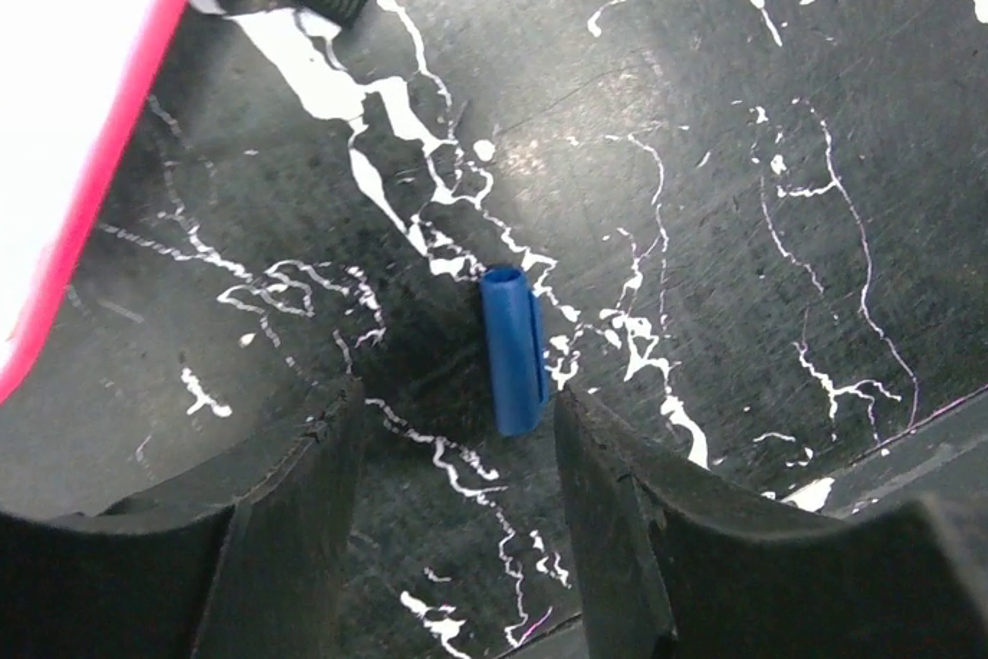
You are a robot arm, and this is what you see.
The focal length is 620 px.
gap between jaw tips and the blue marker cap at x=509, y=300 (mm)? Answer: roughly 26 millimetres
